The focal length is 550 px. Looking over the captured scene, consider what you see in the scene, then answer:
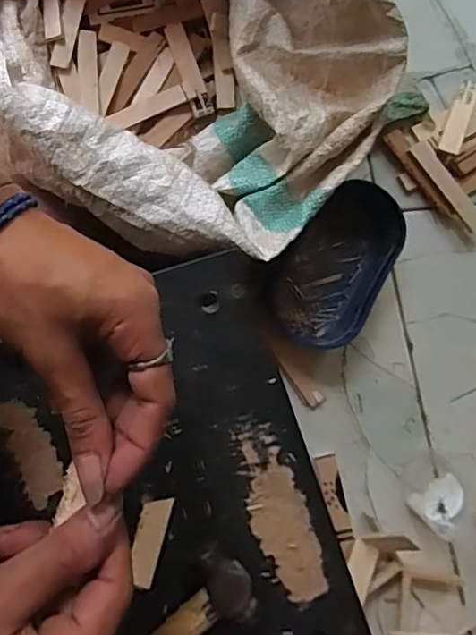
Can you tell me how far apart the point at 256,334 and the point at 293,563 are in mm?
141

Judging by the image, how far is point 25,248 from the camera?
0.24m

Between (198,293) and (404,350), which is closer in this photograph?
(198,293)

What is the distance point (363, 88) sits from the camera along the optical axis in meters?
0.46

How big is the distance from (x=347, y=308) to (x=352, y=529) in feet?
0.59

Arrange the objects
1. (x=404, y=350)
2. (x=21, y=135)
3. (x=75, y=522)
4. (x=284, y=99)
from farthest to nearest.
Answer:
(x=404, y=350), (x=284, y=99), (x=21, y=135), (x=75, y=522)

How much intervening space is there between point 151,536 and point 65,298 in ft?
0.67

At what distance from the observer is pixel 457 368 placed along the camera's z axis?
0.59 metres

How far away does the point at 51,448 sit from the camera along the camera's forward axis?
0.39 meters

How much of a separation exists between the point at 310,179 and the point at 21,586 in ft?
1.12

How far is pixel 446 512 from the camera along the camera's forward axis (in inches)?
22.46

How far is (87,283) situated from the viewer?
25.0cm

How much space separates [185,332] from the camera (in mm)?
404

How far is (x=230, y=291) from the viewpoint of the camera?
0.41 metres

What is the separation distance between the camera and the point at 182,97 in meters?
0.50

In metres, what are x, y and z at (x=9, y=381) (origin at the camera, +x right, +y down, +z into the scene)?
(-0.157, 0.042, 0.377)

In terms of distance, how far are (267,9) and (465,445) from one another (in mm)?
422

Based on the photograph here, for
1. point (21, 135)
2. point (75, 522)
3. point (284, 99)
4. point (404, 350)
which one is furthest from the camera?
point (404, 350)

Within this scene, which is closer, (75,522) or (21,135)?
(75,522)

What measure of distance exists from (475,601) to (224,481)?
0.963ft

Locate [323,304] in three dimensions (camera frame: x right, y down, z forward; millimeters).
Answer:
(74, -20, 559)

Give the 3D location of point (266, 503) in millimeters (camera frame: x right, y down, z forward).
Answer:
(12, 112, 415)
